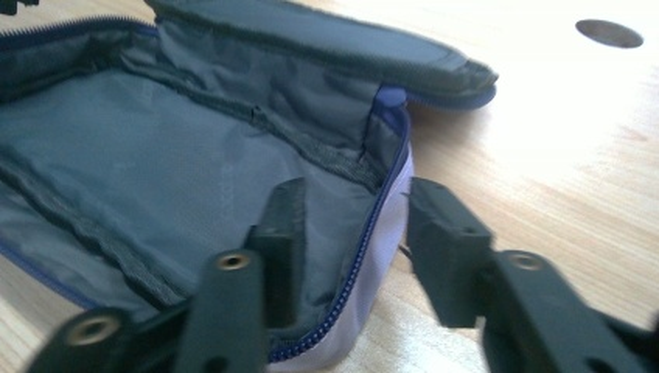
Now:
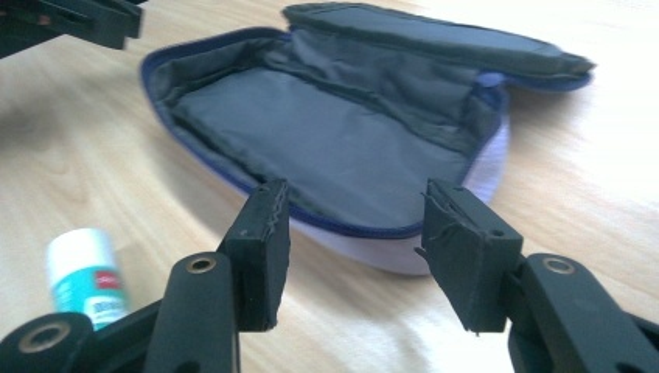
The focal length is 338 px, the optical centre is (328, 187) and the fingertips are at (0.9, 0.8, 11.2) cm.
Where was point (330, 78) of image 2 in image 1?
[207, 87]
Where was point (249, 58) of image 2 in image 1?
[99, 57]
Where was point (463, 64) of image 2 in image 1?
[362, 76]
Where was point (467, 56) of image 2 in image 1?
[365, 67]
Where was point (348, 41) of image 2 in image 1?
[228, 40]
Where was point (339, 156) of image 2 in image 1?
[214, 196]
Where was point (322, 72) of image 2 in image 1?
[197, 78]
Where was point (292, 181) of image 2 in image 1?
[142, 241]
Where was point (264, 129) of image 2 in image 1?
[112, 160]
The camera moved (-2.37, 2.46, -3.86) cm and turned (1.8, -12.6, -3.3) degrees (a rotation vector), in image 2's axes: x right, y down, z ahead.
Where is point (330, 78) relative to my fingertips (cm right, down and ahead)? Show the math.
Match in image 1: (207, 87)
Lens distortion: small
Without the rotation = (207, 87) rotated by (-1.8, 12.6, 3.3) degrees = (292, 99)
Disparity in x = 292 − 330 = -38 px
Pixels from centre = 292 − 328 = -36 px
Depth = (focal length × move right − pixels from centre × move ahead) / disparity = (338 × (-2.37) − (-36) × (-3.86)) / (-38) = (-801.06 − 138.96) / (-38) = -940.02 / (-38) = 24.7 cm
Right of the camera = (x − centre x) × depth / focal length = (330 − 328) × 24.7 / 338 = 0.1 cm
Down from the camera = (y − centre y) × depth / focal length = (78 − 187) × 24.7 / 338 = -8.0 cm
From the fingertips = (right, down, depth) − fingertips = (0.1, -8.0, 24.7) − (0.9, 0.8, 11.2) = (-0.8, -8.8, 13.5) cm
If I closed now, would that point be between the fingertips? no
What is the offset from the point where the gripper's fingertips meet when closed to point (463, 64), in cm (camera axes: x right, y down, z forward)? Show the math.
Match in image 1: (362, 76)
Lens distortion: small
Without the rotation = (362, 76) rotated by (-1.8, 12.6, 3.3) degrees = (446, 87)
Disparity in y = 87 − 64 = 23 px
Pixels from centre = 87 − 187 = -100 px
Depth = (focal length × move down − pixels from centre × move ahead) / disparity = (338 × 2.46 − (-100) × (-3.86)) / 23 = (831.48 − 386) / 23 = 445.48 / 23 = 19.4 cm
Right of the camera = (x − centre x) × depth / focal length = (463 − 328) × 19.4 / 338 = 7.7 cm
Down from the camera = (y − centre y) × depth / focal length = (64 − 187) × 19.4 / 338 = -7.1 cm
From the fingertips = (right, down, depth) − fingertips = (7.7, -7.1, 19.4) − (0.9, 0.8, 11.2) = (6.8, -7.9, 8.2) cm
If I closed now, would that point be between the fingertips? no
